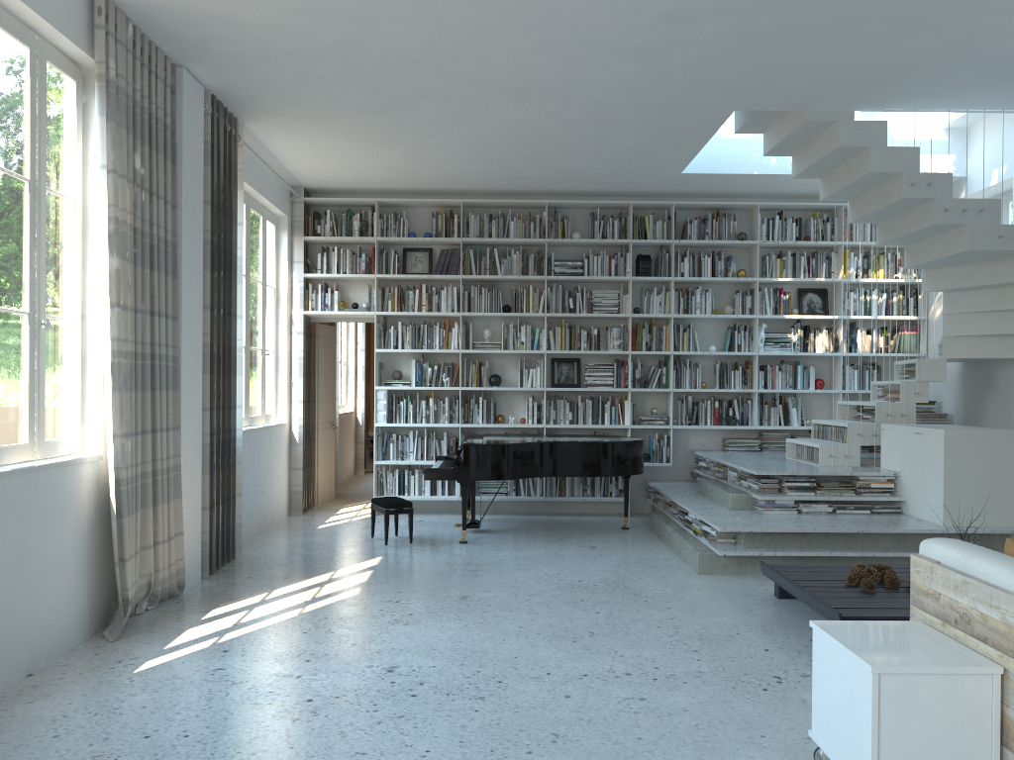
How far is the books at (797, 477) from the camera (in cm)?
684.6
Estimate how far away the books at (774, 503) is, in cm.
671.7
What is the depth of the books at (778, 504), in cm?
670.5
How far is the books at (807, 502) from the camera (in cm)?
671.9
